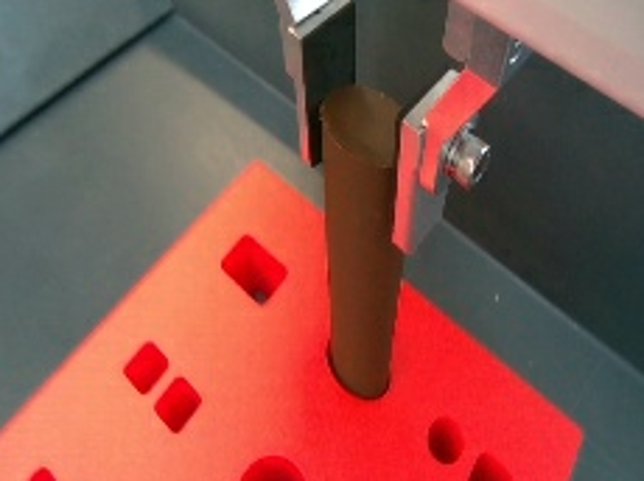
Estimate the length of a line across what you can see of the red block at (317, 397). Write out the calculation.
Physical span ≈ 25.8 cm
Edge pixels: (37, 397), (539, 397)
Span in the image = 539 − 37 = 502 px
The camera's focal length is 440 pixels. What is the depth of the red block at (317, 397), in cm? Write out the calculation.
Depth = focal length × physical span / span in the image = 440 × 25.8 / 502 = 22.6 cm
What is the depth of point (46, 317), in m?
0.292
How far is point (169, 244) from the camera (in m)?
0.321
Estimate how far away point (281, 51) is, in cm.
36.9
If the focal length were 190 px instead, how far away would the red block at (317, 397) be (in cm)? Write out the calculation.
Depth = focal length × physical span / span in the image = 190 × 25.8 / 502 = 9.8 cm
